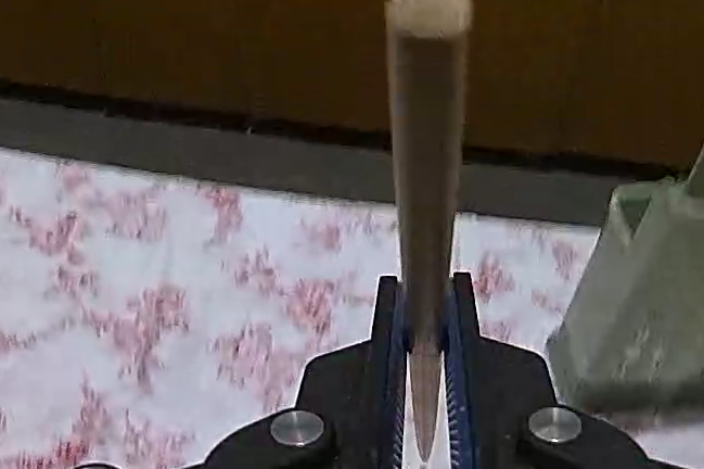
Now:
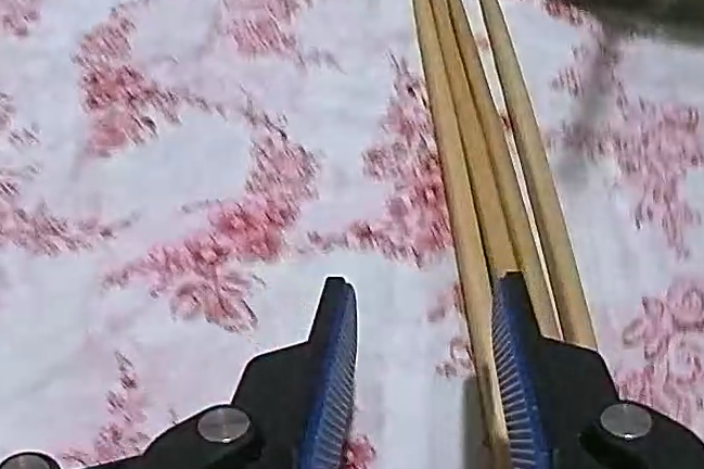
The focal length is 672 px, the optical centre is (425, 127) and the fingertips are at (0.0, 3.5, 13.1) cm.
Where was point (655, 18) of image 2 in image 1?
[656, 410]
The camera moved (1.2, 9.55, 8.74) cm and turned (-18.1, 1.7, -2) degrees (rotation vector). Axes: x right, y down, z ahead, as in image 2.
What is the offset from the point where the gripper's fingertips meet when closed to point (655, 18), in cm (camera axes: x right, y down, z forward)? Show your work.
In image 1: (656, 410)
Lens distortion: too large to triangulate
Depth by eye ≈ 27.5 cm
Right of the camera ≈ 9.9 cm
Down from the camera ≈ -4.7 cm
Offset = (right, down, depth) - fingertips = (9.9, -4.7, 27.5) - (0.0, 3.5, 13.1) = (9.9, -8.2, 14.4) cm
Would closing now pinch that exact spot? no
